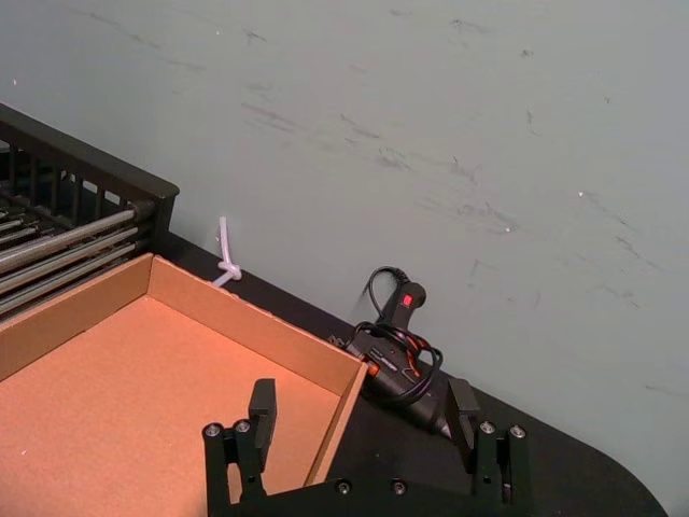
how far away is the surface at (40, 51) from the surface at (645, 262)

Best guess: 62.7 cm.

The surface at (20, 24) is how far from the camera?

The depth is 44.5 cm.

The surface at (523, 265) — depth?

Its depth is about 37.7 cm.

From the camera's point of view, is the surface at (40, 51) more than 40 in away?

no

